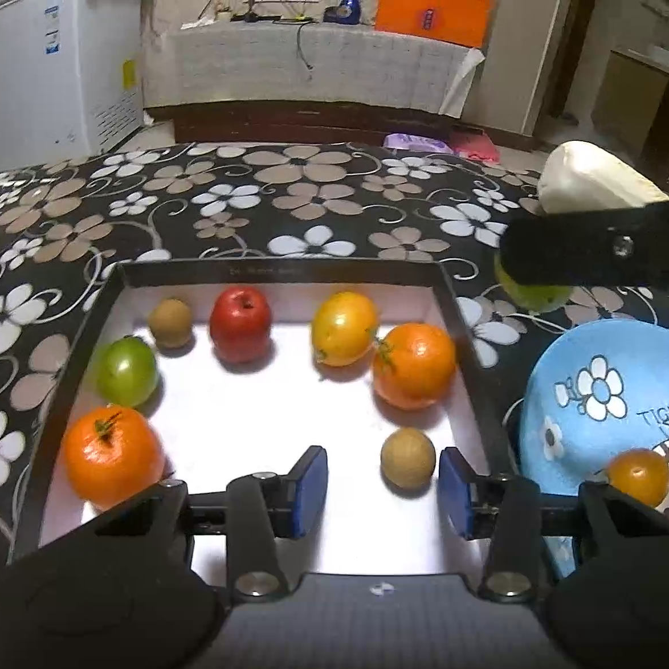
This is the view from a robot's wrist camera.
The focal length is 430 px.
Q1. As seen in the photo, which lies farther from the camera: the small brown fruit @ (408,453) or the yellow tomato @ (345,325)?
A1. The yellow tomato.

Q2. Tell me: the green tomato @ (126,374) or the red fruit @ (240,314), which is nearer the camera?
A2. The green tomato.

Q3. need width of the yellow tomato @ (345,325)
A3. Approximately 3.1 cm.

